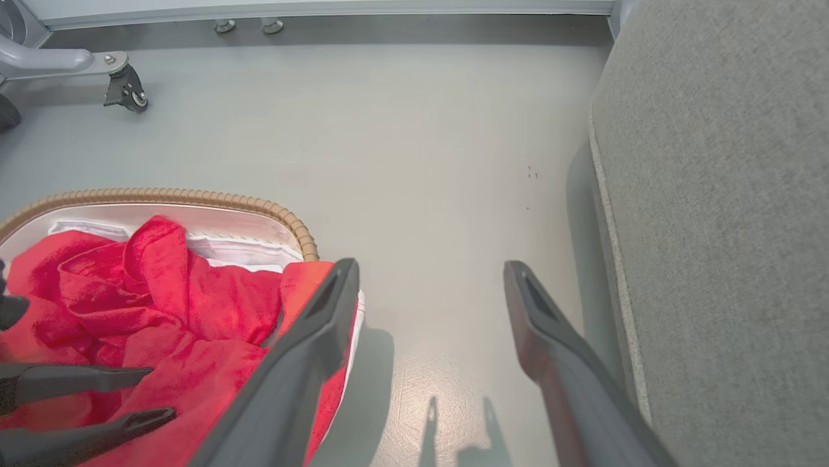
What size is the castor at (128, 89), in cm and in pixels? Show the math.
Physical span ≈ 6.1 cm
Opposite edges: (125, 107), (133, 68)
Apparent span = √((133 - 125)² + (107 - 68)²) = 40 px
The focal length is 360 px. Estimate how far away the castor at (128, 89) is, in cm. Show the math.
Distance from the camera = focal length × physical span / apparent span = 360 × 6.1 / 40 = 54.9 cm
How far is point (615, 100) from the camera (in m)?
0.288
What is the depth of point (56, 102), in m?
0.597
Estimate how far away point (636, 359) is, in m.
0.239
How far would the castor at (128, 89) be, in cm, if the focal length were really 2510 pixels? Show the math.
Distance from the camera = focal length × physical span / apparent span = 2510 × 6.1 / 40 = 382.8 cm
